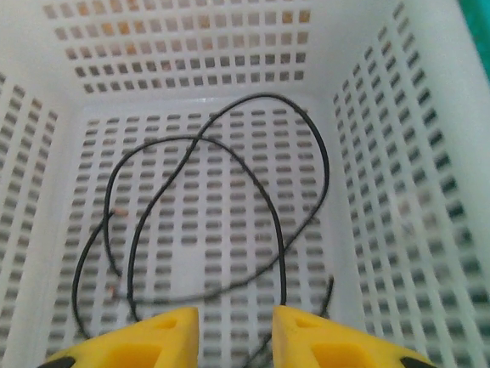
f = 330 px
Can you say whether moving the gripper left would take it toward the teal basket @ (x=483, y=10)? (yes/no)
no

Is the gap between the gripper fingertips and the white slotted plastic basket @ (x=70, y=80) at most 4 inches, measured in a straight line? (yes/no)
no

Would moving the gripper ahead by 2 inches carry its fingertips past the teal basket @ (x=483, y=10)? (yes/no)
no

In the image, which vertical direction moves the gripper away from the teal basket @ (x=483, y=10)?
down

